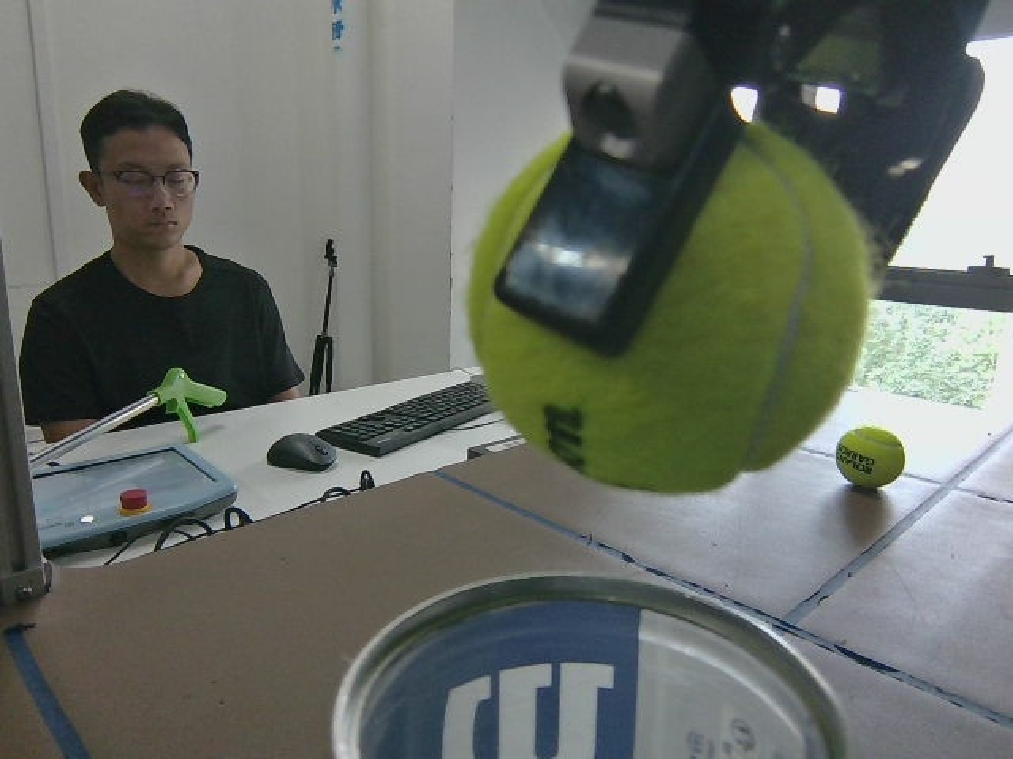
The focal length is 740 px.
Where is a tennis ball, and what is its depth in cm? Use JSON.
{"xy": [871, 451], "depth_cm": 76.7}
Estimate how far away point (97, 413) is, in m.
1.190
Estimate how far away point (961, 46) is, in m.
0.184
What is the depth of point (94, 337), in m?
1.188
